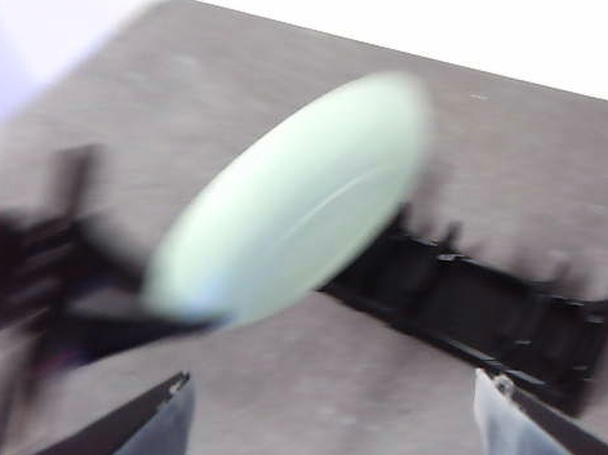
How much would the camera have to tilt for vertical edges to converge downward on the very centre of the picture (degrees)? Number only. 41
